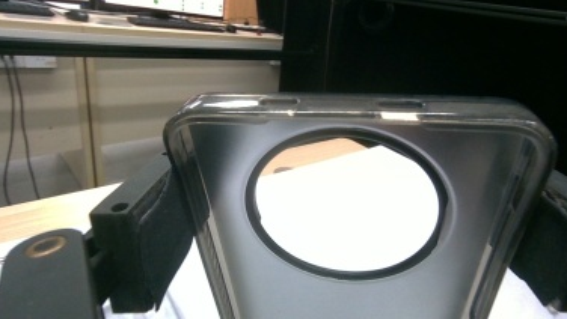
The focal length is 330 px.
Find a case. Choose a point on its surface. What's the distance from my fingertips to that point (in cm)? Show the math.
Where the fingertips would meet: at (332, 159), depth ≈ 11.4 cm
Case: at (478, 142), depth ≈ 6.8 cm
Ahead = object depth − fingertip depth = 6.8 − 11.4 = -4.6 cm
Right of the fingertips ≈ 2.7 cm
Down from the fingertips ≈ -0.7 cm
Distance = √(ahead² + right² + down²) = √((-4.6)² + 2.7² + (-0.7)²) = 5.4 cm
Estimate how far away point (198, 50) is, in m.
1.140
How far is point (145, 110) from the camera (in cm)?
147.6
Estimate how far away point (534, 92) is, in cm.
113.5
